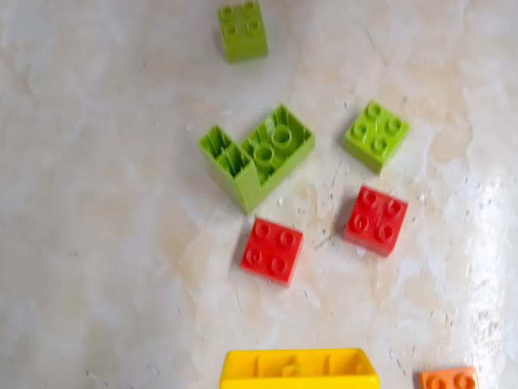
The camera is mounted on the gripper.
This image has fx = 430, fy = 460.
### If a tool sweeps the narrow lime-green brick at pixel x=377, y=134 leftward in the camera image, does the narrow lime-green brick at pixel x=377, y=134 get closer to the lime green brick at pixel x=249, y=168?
Yes

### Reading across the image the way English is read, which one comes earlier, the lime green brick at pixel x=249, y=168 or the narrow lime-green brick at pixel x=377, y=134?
The lime green brick

